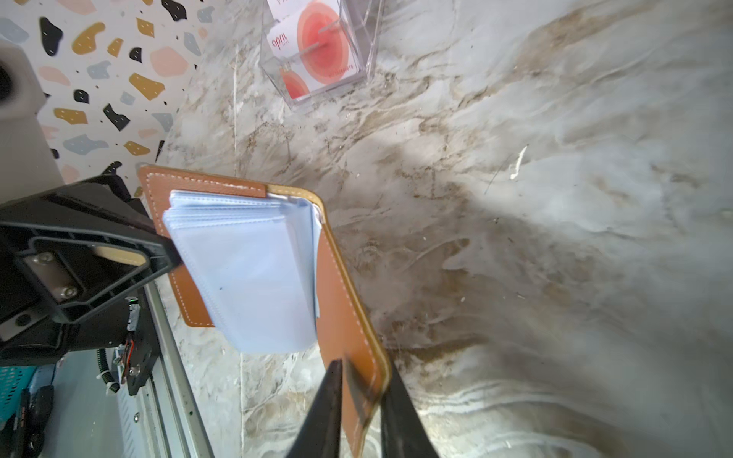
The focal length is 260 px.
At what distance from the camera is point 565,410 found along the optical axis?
109 mm

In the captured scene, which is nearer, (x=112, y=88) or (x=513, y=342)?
(x=513, y=342)

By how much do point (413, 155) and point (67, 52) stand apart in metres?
0.65

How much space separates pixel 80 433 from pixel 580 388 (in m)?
0.68

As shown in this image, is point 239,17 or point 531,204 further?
point 239,17

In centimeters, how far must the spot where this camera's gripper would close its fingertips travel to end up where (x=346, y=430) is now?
2.4

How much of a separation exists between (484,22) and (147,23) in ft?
2.08

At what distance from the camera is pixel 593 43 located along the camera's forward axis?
13.3cm

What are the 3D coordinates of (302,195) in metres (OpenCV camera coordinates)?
(-0.027, -0.013, 0.118)

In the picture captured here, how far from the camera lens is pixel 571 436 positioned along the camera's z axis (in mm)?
106

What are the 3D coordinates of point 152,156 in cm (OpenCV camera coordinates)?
(-46.6, -14.6, 57.3)

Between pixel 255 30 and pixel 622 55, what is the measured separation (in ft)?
1.42

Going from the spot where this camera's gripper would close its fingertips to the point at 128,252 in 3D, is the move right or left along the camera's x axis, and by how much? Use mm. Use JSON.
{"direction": "left", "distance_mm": 125}

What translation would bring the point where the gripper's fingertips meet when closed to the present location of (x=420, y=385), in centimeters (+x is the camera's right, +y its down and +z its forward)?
(3.4, 3.2, 4.8)

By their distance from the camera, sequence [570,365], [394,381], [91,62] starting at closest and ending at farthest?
[394,381] < [570,365] < [91,62]

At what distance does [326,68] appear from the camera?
0.23m

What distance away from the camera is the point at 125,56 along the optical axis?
48.8 cm

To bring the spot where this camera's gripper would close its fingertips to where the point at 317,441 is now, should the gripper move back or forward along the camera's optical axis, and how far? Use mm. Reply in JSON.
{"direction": "back", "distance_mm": 34}

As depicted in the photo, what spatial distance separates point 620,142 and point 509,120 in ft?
0.16

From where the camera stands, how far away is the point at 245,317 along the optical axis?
0.14 meters

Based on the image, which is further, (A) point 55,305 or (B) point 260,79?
(B) point 260,79

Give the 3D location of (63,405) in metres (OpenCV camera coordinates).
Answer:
(-0.589, 0.332, 0.506)

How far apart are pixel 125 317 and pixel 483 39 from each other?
1.682 ft

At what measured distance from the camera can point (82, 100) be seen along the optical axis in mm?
475

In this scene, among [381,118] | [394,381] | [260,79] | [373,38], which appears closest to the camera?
[394,381]

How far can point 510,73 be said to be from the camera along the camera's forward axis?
6.08 inches

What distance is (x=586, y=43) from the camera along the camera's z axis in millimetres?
135
